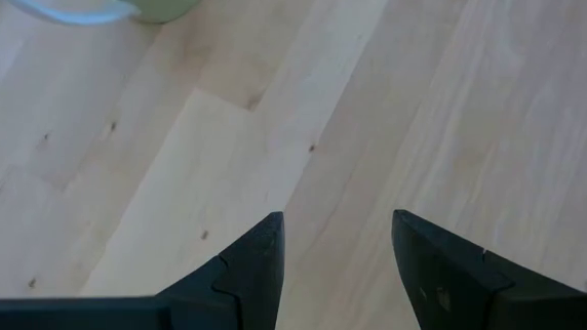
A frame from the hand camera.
Question: So which is further, the spot at [75, 282] or the spot at [104, 53]? Return JSON.
Answer: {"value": "spot at [104, 53]"}

Question: The spot at [431, 248] — depth? Answer in cm. Return JSON.
Answer: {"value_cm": 7.7}

Question: Give me the range from the camera to the spot at [358, 87]. Answer in cm. Return JSON.
Answer: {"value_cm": 21.9}

Question: The spot at [194, 54] vs the spot at [440, 169], which is nearer the lens? Return JSON.
Answer: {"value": "spot at [440, 169]"}

